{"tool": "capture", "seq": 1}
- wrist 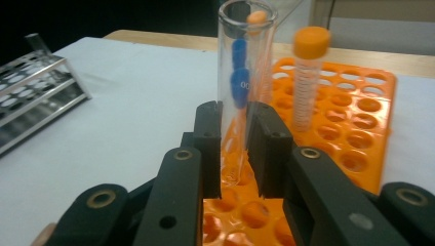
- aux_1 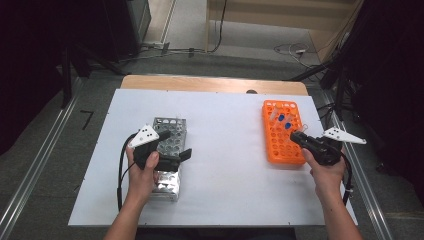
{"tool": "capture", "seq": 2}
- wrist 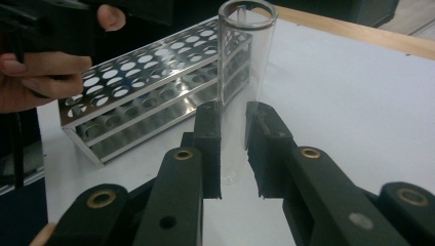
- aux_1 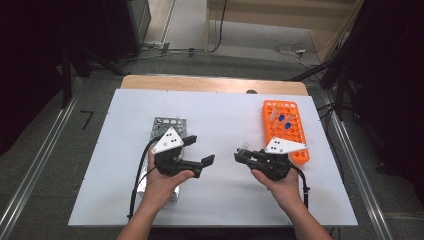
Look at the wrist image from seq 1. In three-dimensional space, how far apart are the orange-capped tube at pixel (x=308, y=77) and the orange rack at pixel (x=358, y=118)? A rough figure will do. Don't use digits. seventy-seven millimetres
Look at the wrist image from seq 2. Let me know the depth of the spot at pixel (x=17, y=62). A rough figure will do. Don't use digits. one hundred sixty-seven millimetres
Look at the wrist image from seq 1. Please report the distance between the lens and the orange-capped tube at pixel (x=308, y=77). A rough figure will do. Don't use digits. one hundred forty-seven millimetres
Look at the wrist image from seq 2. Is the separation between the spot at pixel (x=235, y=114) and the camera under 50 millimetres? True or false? false
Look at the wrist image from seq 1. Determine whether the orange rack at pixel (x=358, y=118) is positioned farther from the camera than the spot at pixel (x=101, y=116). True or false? false
